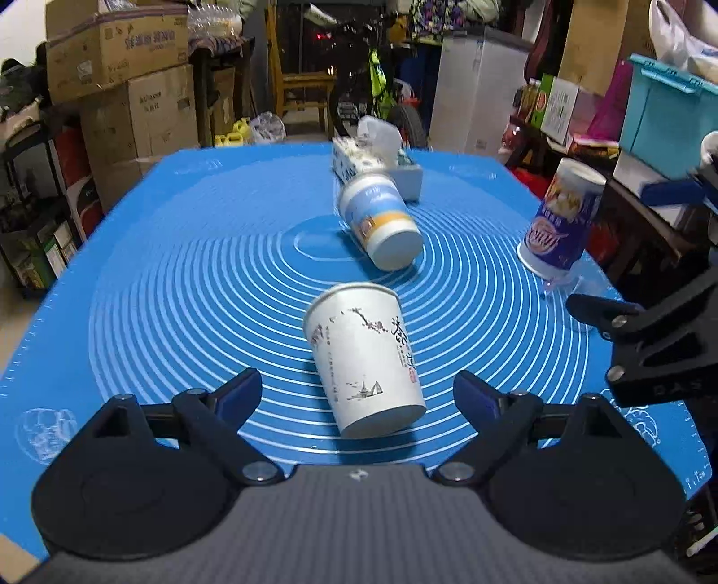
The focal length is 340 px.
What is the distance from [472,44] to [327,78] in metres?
0.912

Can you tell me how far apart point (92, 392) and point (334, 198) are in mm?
352

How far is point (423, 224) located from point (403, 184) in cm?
6.3

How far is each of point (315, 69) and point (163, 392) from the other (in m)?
3.128

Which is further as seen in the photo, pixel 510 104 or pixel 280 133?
pixel 280 133

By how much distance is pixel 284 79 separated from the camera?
167.9cm

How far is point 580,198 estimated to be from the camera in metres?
0.269

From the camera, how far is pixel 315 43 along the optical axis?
7.631 ft

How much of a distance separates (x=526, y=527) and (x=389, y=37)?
2.777 m

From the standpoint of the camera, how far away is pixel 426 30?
1509 millimetres

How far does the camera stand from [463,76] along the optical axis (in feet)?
4.292

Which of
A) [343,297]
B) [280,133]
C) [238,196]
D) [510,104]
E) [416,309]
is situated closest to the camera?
[343,297]

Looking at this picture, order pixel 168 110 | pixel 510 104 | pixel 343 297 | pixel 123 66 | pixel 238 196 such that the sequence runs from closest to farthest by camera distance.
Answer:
pixel 343 297, pixel 238 196, pixel 123 66, pixel 168 110, pixel 510 104

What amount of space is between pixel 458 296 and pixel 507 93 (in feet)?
4.460

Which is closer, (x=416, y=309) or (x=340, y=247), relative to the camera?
(x=416, y=309)

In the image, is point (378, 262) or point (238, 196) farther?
point (238, 196)

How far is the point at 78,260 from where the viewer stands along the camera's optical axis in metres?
0.300

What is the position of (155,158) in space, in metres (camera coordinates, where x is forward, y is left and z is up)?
(0.827, 0.624, 0.411)

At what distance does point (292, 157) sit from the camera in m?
0.527

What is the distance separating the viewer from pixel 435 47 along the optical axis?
5.228ft

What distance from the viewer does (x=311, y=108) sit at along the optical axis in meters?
2.473

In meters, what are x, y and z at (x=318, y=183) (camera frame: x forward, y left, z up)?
(0.456, 0.058, 0.156)

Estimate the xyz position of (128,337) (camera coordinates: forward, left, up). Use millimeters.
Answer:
(231, 195, -37)
